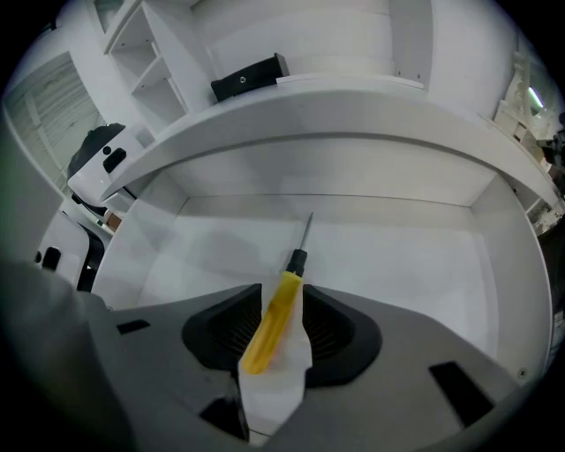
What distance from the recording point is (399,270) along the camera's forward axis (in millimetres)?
103

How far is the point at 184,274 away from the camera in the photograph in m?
0.143

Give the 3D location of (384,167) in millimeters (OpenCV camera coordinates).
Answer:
(105, -59, 113)

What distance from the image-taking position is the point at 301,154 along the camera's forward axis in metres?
0.125

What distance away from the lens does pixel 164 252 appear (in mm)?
168

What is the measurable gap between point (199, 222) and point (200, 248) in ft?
0.154

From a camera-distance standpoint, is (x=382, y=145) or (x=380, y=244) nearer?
(x=382, y=145)

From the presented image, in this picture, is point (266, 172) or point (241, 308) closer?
point (241, 308)

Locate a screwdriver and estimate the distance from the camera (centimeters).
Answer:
(274, 322), 10.7 centimeters

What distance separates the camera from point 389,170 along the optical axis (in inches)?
4.50

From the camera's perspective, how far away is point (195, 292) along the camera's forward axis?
12.9 centimetres

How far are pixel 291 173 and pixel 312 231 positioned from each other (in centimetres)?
7.1

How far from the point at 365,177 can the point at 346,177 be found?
0.022 meters

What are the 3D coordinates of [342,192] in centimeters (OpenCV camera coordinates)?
(7.3, -3.9, 15.6)

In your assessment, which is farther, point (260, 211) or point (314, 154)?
point (260, 211)

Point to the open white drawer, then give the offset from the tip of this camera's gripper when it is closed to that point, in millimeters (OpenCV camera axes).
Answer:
[397,256], offset (123, -20, 3)

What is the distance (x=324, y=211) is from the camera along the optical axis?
0.499 ft

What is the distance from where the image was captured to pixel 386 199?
0.142m
